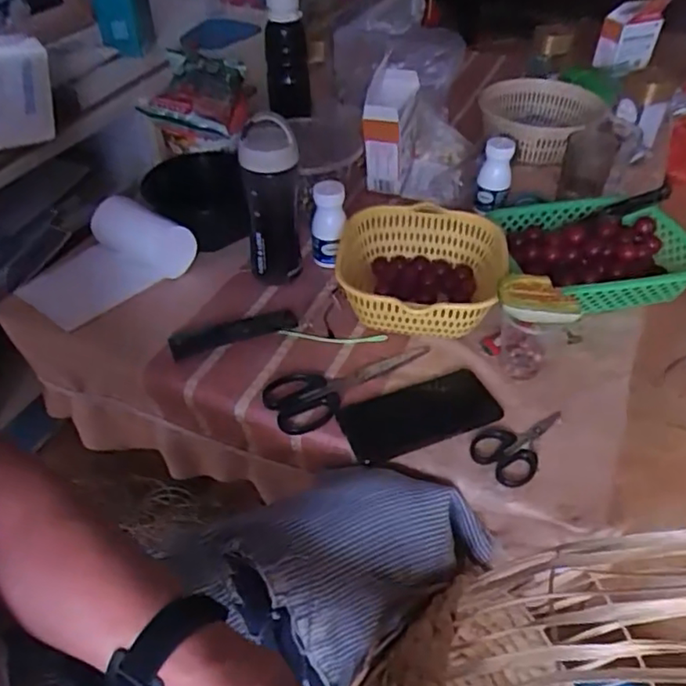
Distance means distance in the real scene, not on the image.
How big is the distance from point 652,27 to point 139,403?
3.740 feet

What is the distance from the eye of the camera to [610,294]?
0.716 meters

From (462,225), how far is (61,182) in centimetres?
68.9

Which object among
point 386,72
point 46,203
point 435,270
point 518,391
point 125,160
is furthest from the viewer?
point 125,160

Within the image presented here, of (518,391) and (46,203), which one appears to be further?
(46,203)

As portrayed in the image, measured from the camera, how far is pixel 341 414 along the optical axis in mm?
624

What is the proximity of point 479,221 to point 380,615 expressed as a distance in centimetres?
48.6

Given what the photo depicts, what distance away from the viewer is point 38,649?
1.287ft

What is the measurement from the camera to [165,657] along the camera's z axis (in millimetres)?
336

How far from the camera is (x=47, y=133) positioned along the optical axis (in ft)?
2.552

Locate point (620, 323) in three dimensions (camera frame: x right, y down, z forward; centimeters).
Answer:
(34.0, -2.4, 74.8)

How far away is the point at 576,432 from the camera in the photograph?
0.626 metres

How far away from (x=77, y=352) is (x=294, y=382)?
28.0cm

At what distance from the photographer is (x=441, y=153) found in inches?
39.47

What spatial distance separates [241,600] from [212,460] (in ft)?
1.021

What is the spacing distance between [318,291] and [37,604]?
50.6cm

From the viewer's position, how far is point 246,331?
28.21 inches

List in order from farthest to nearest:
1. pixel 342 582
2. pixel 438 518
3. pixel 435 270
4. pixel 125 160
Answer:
pixel 125 160 > pixel 435 270 > pixel 438 518 > pixel 342 582

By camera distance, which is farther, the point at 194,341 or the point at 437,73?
the point at 437,73

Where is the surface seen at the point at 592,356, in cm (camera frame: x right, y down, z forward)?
(28.6, 1.6, 70.0)

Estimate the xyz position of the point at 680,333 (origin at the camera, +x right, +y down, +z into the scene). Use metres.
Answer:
(0.696, -0.020, 1.260)

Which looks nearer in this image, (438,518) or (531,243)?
(438,518)

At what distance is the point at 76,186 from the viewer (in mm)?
1047
